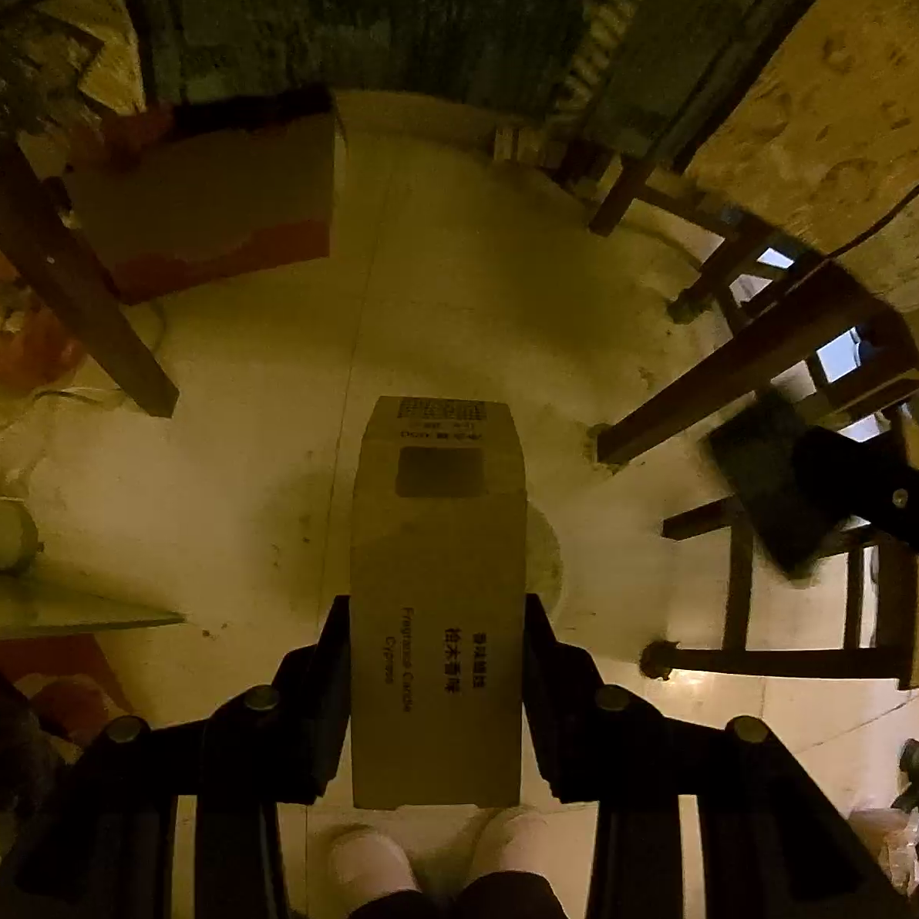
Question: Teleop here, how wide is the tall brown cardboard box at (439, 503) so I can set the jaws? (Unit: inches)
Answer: 1.4 inches

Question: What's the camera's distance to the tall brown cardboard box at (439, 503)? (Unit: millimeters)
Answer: 98 millimeters

